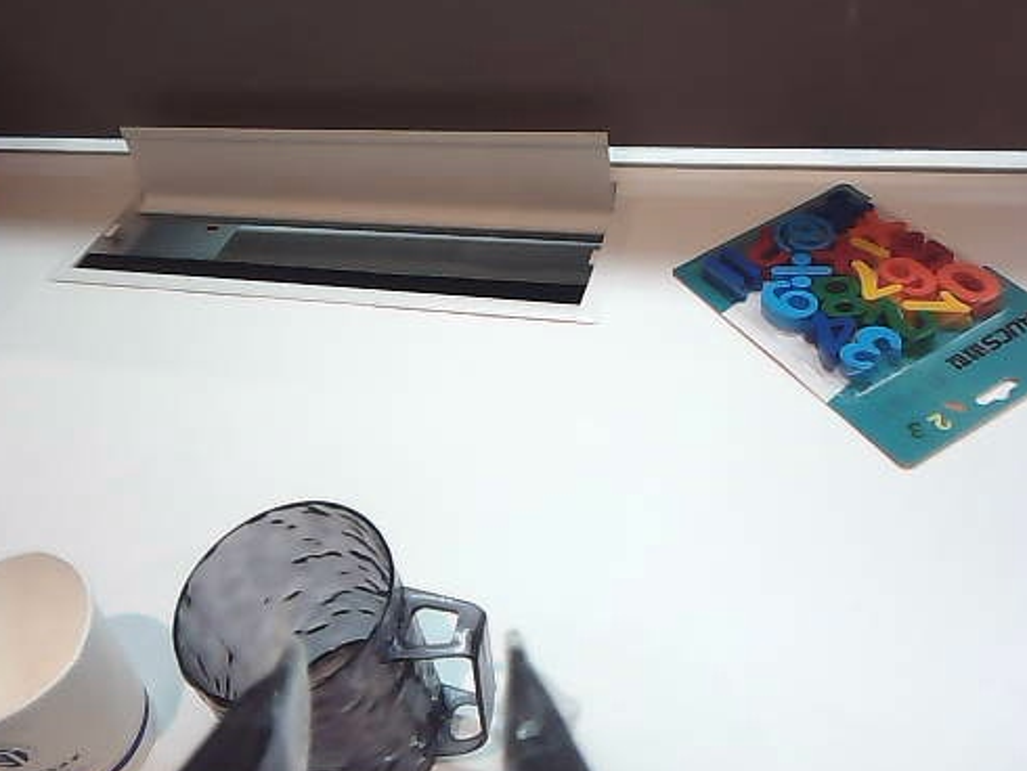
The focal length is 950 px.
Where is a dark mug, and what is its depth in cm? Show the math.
Position in the image: (304, 570)
Opposite edges: (212, 549), (460, 752)
Apparent size = sqrt((460 - 212)^2 + (752 - 549)^2) = 320 px
Physical size: about 12.3 cm
Depth = focal length * physical size / apparent size = 950 * 12.3 / 320 = 36.5 cm
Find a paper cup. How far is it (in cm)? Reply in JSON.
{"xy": [11, 669], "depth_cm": 38.7}
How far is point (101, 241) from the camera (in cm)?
70.0
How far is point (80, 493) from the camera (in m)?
0.512
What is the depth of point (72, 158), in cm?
81.0
